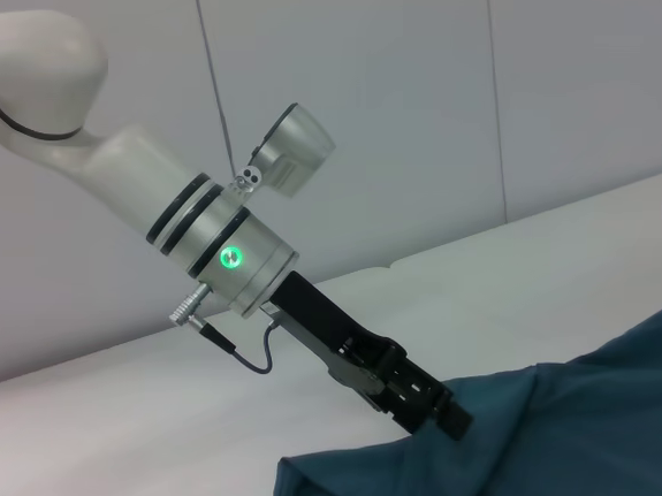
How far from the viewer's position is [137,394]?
2.199 feet

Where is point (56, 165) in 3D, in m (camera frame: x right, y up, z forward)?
(-0.175, 0.053, 0.451)

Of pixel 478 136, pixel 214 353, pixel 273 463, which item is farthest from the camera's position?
pixel 478 136

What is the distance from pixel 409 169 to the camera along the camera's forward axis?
35.50 inches

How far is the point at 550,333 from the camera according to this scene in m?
0.651

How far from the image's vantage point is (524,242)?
89.5 cm

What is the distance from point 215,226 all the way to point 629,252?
0.549 m

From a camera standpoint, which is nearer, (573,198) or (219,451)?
(219,451)

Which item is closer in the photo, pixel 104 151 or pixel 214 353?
pixel 104 151

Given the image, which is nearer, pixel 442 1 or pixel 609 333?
pixel 609 333

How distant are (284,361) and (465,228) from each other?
1.275 feet

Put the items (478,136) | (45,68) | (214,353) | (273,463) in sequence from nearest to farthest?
(45,68)
(273,463)
(214,353)
(478,136)

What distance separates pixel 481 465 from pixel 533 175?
1.968 feet

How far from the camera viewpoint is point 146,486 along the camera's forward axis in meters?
0.526

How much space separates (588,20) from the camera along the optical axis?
3.109 feet

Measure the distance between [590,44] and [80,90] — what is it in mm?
760

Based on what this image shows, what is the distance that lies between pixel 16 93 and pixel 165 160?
0.094 meters

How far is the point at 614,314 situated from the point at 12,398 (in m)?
0.594

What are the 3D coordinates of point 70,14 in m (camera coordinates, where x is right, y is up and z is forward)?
(-0.260, 0.234, 0.704)

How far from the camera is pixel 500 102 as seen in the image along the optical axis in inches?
36.56

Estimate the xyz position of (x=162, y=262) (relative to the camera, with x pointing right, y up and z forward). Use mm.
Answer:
(-194, -17, 808)

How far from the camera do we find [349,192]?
87.7cm

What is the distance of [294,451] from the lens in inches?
21.10
